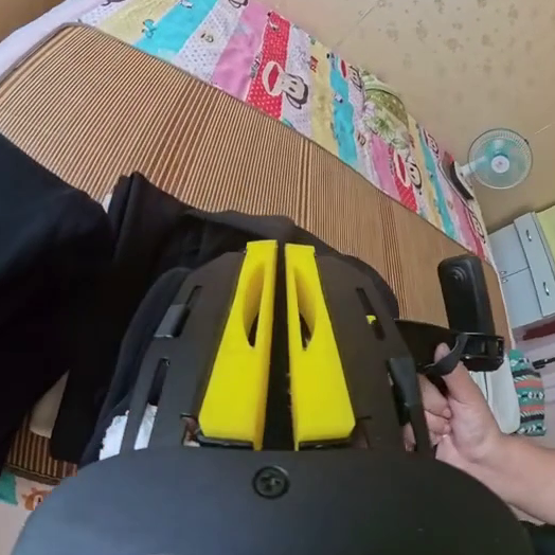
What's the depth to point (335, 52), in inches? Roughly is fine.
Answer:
54in
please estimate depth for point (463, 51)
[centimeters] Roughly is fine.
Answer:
120cm
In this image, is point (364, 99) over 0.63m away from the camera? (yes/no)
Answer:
yes
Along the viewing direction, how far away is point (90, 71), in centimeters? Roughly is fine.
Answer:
54cm
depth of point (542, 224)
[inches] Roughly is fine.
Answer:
87in
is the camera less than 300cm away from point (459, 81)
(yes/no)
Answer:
yes
